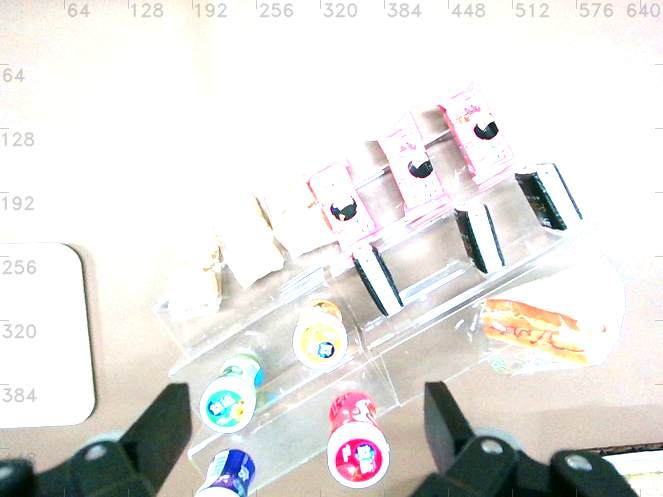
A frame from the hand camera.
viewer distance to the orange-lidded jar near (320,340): 41 cm
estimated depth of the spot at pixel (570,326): 33 cm
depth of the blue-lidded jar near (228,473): 40 cm
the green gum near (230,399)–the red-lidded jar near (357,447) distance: 14 cm
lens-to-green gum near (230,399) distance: 41 cm
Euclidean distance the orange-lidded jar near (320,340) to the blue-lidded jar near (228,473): 16 cm
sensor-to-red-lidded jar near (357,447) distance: 36 cm
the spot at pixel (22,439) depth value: 59 cm
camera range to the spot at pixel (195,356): 58 cm
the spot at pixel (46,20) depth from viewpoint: 53 cm
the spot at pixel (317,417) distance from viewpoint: 59 cm
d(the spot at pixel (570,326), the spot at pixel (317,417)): 39 cm
